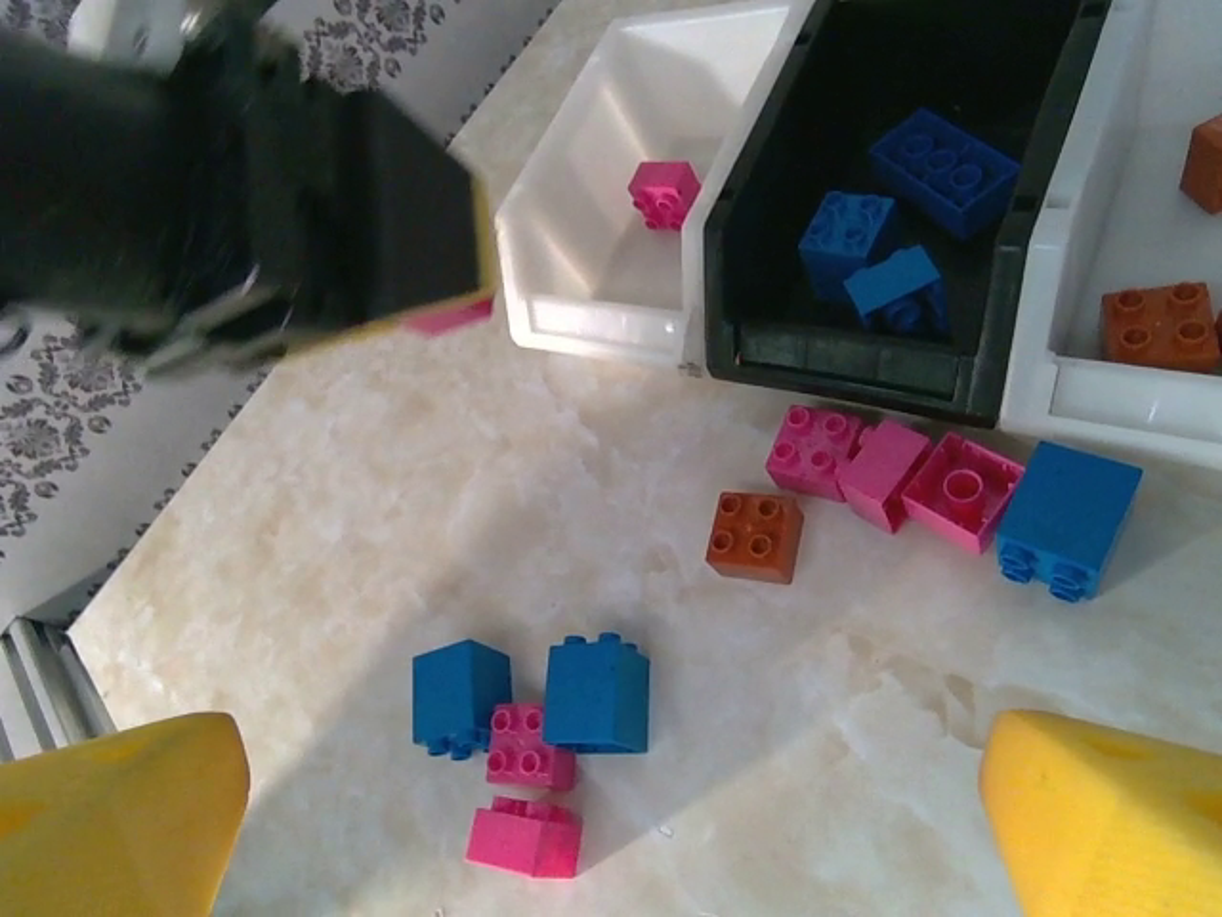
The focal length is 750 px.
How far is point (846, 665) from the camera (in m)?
0.283
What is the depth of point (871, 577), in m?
0.294
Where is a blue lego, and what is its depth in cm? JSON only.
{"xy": [1064, 518], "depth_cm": 24.3}
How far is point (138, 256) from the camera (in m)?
0.151
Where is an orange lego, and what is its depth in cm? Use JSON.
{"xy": [758, 535], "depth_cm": 29.7}
